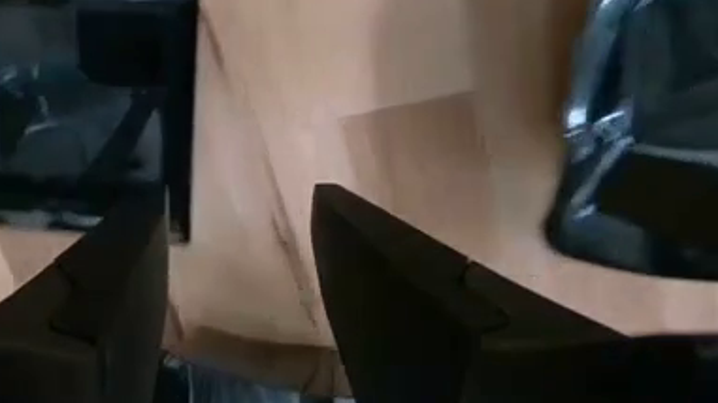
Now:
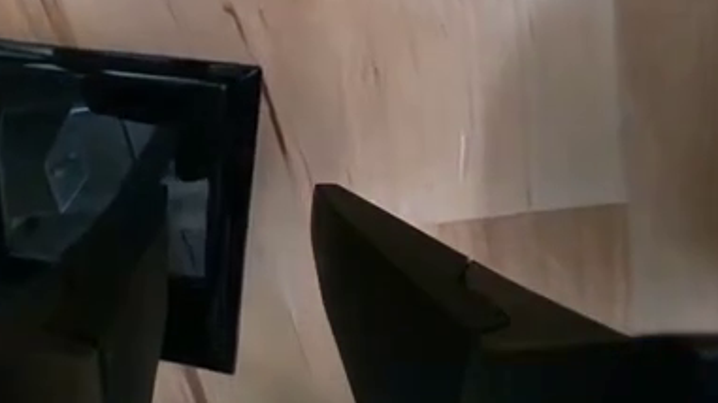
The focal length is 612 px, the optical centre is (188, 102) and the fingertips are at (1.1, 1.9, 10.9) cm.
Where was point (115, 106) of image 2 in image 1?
[85, 30]
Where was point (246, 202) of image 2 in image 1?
[192, 108]
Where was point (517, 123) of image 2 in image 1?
[392, 34]
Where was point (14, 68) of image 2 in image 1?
out of view
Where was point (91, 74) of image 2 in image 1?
[66, 7]
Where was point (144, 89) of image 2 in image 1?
[108, 16]
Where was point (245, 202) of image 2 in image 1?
[191, 108]
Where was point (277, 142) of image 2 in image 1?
[214, 54]
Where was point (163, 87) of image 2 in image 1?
[122, 14]
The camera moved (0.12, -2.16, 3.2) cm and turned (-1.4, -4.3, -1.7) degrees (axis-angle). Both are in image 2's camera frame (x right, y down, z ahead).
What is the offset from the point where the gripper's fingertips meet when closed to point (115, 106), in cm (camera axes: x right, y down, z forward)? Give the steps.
In image 1: (85, 30)
Lens distortion: small
Without the rotation = (85, 30) rotated by (1.4, 4.3, 1.7) degrees = (134, 13)
Disparity in y = 13 − 106 = -93 px
Pixels from centre = 13 − 102 = -89 px
Depth = (focal length × move down − pixels from centre × move ahead) / disparity = (612 × (-2.16) − (-89) × 3.2) / (-93) = (-1321.92 − (-284.8)) / (-93) = -1037.12 / (-93) = 11.2 cm
Right of the camera = (x − centre x) × depth / focal length = (115 − 188) × 11.2 / 612 = -1.3 cm
Down from the camera = (y − centre y) × depth / focal length = (106 − 102) × 11.2 / 612 = 0.1 cm
Offset = (right, down, depth) − fingertips = (-1.3, 0.1, 11.2) − (1.1, 1.9, 10.9) = (-2.4, -1.8, 0.3) cm
Is that point where the fingertips would close? maybe
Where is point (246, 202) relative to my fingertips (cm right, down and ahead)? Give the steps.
In image 1: (192, 108)
Lens distortion: small
Without the rotation = (192, 108) rotated by (1.4, 4.3, 1.7) degrees = (238, 94)
Disparity in y = 94 − 202 = -108 px
Pixels from centre = 94 − 102 = -8 px
Depth = (focal length × move down − pixels from centre × move ahead) / disparity = (612 × (-2.16) − (-8) × 3.2) / (-108) = (-1321.92 − (-25.6)) / (-108) = -1296.32 / (-108) = 12.0 cm
Right of the camera = (x − centre x) × depth / focal length = (246 − 188) × 12.0 / 612 = 1.1 cm
Down from the camera = (y − centre y) × depth / focal length = (202 − 102) × 12.0 / 612 = 2.0 cm
Offset = (right, down, depth) − fingertips = (1.1, 2.0, 12.0) − (1.1, 1.9, 10.9) = (0.0, 0.1, 1.1) cm
Is that point where the fingertips would close? maybe
